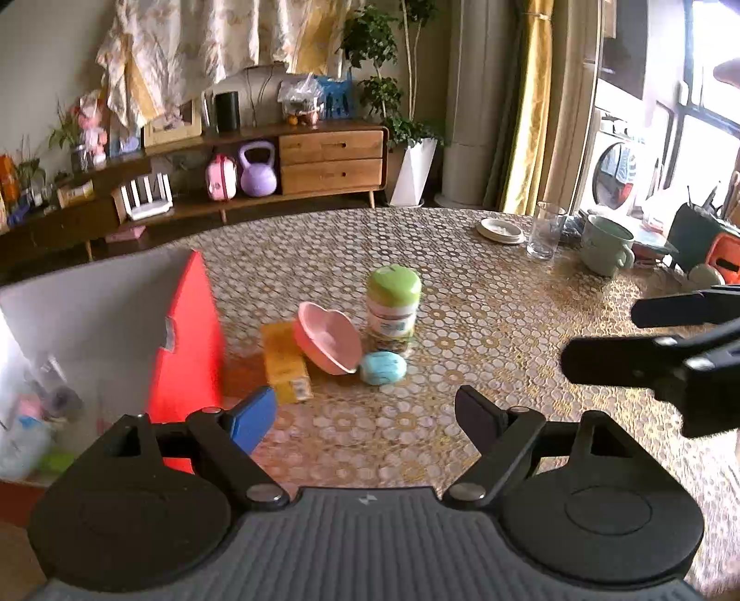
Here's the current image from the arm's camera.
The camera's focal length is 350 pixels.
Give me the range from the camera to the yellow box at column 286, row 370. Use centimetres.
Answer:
I'd estimate 26.3 centimetres.
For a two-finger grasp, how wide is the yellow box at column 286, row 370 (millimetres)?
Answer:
I'd put it at 32 millimetres.
